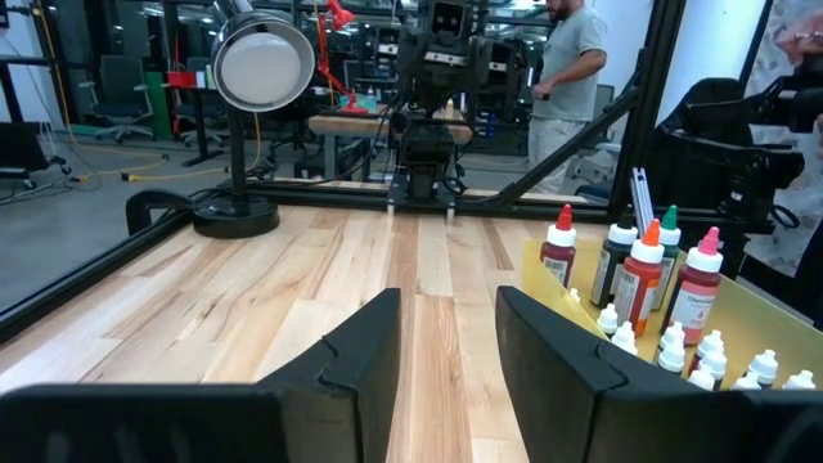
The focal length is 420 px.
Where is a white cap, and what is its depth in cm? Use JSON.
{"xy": [801, 378], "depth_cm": 31.3}
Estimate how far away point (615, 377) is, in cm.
6.2
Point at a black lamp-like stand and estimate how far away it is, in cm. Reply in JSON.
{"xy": [238, 214], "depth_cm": 61.5}
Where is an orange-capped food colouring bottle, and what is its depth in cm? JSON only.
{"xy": [638, 283], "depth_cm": 41.0}
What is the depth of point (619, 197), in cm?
77.7
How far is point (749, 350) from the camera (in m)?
0.388
